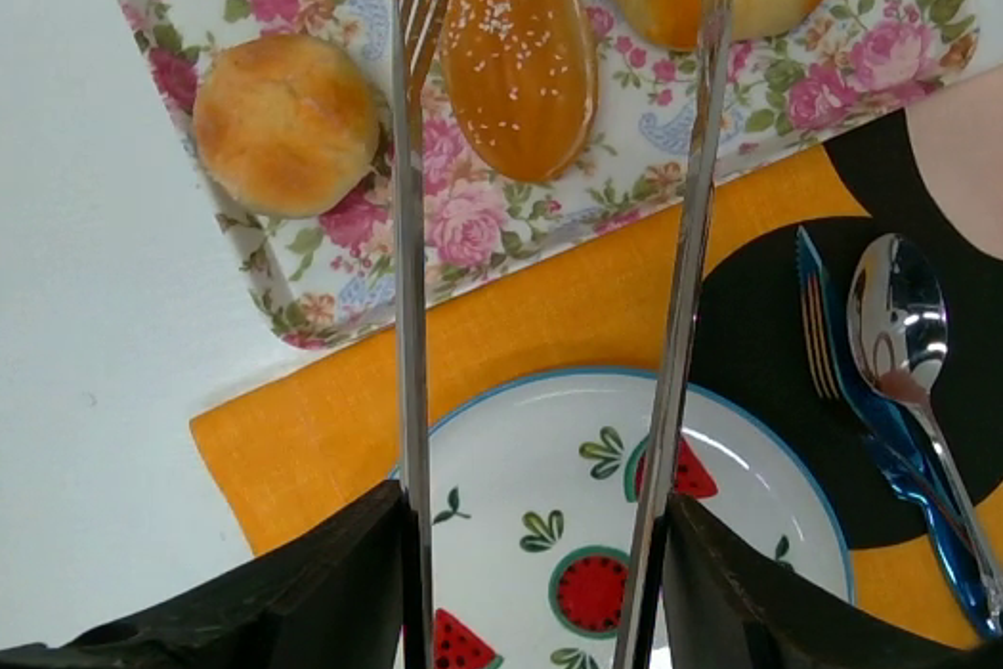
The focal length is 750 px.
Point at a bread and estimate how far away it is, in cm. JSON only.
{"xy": [516, 58], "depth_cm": 24.8}
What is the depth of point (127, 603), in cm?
33.6
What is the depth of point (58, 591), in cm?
33.7
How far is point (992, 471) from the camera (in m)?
0.305
